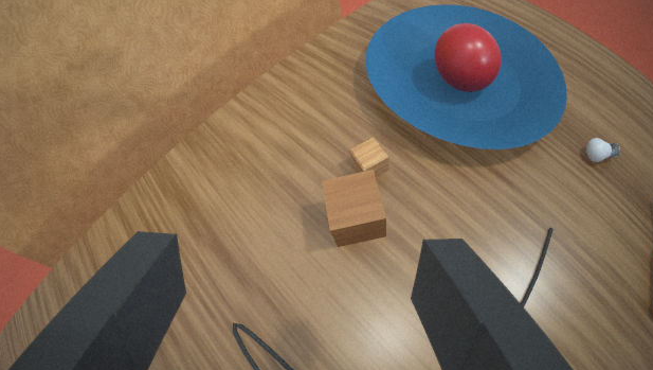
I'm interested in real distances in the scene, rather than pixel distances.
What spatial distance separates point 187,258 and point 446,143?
0.722 feet

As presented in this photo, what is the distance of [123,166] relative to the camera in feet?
1.684

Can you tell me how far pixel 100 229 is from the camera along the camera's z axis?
10.23 inches

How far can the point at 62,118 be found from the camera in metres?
0.373

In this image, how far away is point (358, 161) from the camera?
221mm

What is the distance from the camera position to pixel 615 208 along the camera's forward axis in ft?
0.607

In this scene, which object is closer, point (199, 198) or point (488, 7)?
point (199, 198)

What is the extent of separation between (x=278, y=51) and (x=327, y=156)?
1.472 ft

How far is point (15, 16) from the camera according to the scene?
0.761ft

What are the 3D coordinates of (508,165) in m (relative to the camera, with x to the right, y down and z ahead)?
(0.140, -0.014, 0.220)

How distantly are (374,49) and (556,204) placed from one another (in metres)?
0.199

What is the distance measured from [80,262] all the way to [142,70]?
12.89 inches

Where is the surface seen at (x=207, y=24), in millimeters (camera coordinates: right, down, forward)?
(-193, -269, 467)

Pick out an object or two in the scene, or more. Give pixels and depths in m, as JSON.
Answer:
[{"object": "ball", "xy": [468, 57], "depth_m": 0.210}, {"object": "bulb", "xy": [601, 150], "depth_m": 0.191}, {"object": "plate", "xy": [455, 112], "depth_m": 0.245}, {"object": "block", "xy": [355, 208], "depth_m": 0.191}]

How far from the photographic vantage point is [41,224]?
43.1 centimetres

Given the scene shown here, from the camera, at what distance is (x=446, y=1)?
32.6 cm
